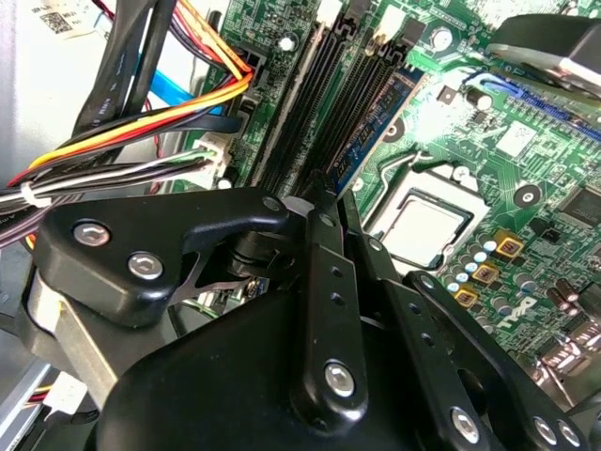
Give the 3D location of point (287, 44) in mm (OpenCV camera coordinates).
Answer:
(-4, -65, 135)

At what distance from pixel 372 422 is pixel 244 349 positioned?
2.7 cm

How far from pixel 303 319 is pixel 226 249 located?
44 mm

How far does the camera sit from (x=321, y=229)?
0.118 m

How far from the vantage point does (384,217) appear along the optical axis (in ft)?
0.586

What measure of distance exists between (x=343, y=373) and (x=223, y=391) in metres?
0.022

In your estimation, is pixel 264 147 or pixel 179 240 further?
pixel 264 147

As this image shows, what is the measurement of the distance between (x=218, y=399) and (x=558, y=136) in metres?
0.173

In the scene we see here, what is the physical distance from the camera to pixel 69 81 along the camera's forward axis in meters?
0.175

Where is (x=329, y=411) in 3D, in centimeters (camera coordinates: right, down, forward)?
(0.5, 3.1, 6.1)

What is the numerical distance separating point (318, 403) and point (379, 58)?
4.93 inches

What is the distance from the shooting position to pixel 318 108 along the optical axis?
0.502 ft

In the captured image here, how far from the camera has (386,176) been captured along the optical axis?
0.172 meters

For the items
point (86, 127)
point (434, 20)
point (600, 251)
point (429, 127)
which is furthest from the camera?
point (600, 251)

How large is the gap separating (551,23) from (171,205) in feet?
0.345

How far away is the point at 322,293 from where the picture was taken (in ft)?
0.282

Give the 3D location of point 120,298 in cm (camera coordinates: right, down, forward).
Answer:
(-3.2, 1.4, 6.6)

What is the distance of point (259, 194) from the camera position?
0.390ft

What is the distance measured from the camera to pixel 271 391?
6.6 centimetres

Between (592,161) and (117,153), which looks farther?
(592,161)

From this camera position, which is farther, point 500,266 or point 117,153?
point 500,266

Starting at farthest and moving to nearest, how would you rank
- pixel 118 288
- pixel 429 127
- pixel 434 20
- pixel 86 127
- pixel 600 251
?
1. pixel 600 251
2. pixel 429 127
3. pixel 434 20
4. pixel 86 127
5. pixel 118 288

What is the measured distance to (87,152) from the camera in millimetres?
117
